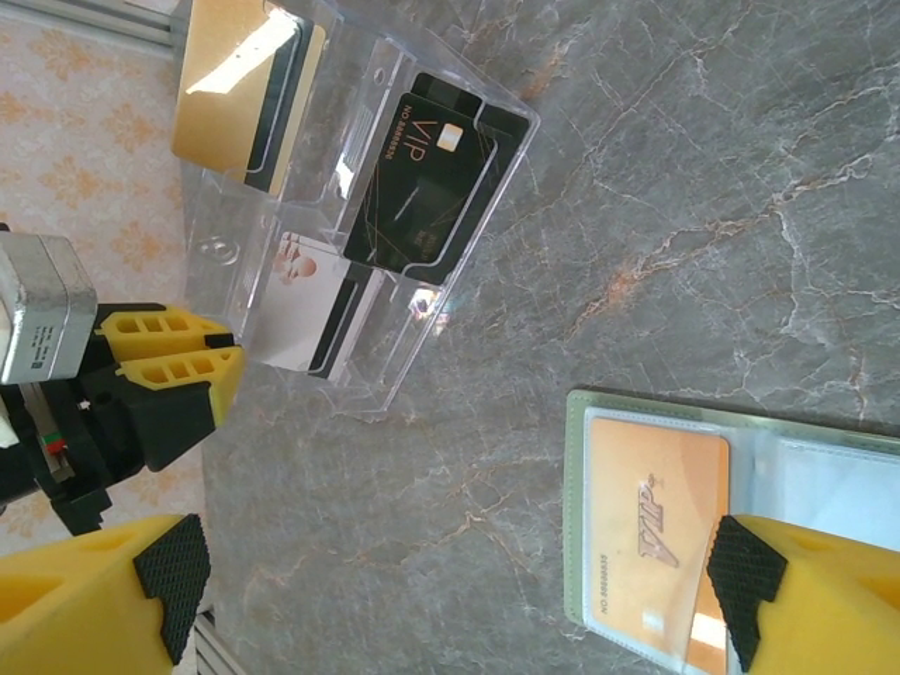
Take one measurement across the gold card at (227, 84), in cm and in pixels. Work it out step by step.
True span ≈ 5.7 cm
Edges: (181, 71), (303, 106)
Span in pixels = √((303 - 181)² + (106 - 71)²) = 127 px
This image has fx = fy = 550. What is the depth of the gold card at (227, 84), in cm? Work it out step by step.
Distance = focal length · true span / span in pixels = 550 · 5.7 / 127 = 24.7 cm
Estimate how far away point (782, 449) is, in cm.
17.7
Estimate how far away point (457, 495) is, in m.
0.301
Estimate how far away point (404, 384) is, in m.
0.330
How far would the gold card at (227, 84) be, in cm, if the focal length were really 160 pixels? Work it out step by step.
Distance = focal length · true span / span in pixels = 160 · 5.7 / 127 = 7.2 cm
